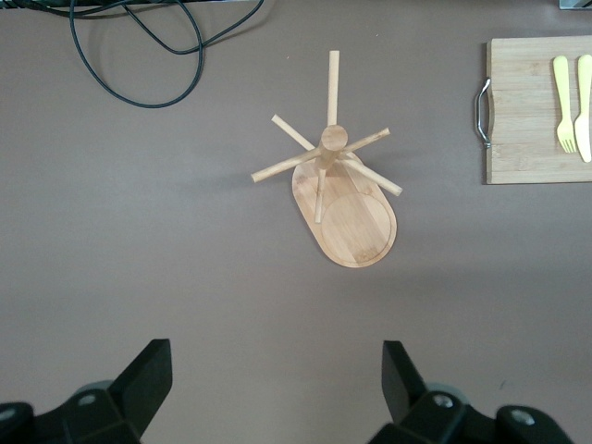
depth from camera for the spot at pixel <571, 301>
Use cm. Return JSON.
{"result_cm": 62.8}
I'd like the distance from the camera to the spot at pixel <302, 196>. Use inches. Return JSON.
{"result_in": 24.1}
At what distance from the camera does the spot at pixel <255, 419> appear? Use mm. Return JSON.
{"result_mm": 645}
